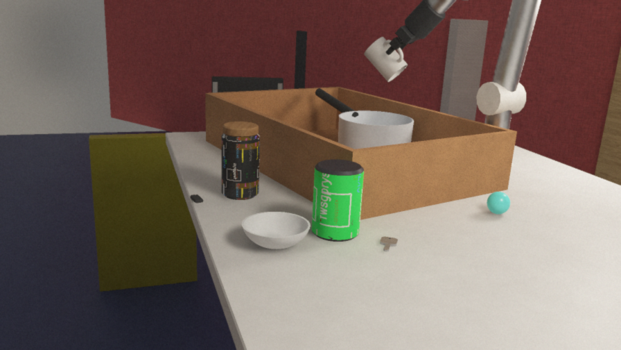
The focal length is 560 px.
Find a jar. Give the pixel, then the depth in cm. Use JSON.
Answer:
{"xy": [240, 160], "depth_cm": 96.8}

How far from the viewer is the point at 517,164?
132.1 centimetres

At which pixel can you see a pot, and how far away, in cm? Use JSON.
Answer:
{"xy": [369, 132], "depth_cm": 120.2}

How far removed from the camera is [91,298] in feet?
8.038

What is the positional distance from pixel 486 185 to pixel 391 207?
0.240 metres

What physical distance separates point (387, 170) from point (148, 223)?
1784 millimetres

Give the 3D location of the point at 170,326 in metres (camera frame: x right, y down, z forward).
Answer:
(-0.568, 0.616, 2.272)

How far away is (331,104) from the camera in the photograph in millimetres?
1407

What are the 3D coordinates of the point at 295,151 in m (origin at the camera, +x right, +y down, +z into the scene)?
(-0.028, -0.043, 1.031)

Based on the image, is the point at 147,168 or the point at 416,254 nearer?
the point at 416,254

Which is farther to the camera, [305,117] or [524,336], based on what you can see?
[305,117]

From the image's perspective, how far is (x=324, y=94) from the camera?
1436 millimetres

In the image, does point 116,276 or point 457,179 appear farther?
point 116,276

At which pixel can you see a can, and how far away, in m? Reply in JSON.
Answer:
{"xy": [337, 200], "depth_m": 0.817}

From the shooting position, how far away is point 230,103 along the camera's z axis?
1.246 m

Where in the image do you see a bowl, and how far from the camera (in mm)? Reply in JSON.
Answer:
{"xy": [276, 228], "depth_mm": 855}

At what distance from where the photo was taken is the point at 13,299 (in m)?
2.414

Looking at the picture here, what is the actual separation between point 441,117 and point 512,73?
18.1cm

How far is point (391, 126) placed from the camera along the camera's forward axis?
119.7cm

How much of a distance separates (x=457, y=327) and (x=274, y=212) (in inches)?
13.44

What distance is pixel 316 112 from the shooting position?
1.537m
